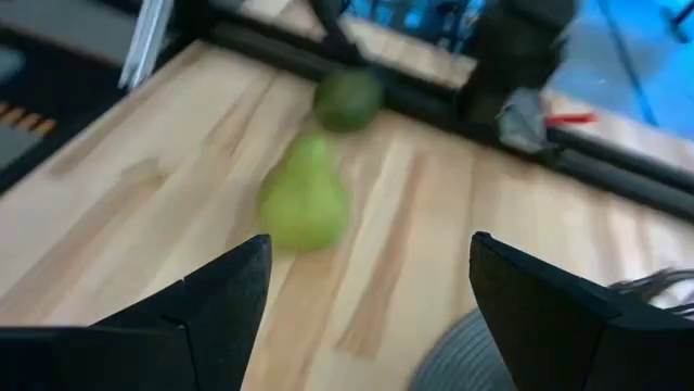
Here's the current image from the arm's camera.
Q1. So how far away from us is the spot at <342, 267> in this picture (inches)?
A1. Approx. 12 inches

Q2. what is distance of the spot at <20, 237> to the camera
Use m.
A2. Approx. 0.26 metres

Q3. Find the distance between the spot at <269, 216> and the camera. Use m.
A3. Approx. 0.26 metres

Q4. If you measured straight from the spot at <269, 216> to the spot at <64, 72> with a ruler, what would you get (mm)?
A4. Approx. 299 millimetres

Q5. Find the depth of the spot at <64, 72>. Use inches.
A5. Approx. 14 inches

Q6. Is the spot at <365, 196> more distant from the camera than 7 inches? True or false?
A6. True

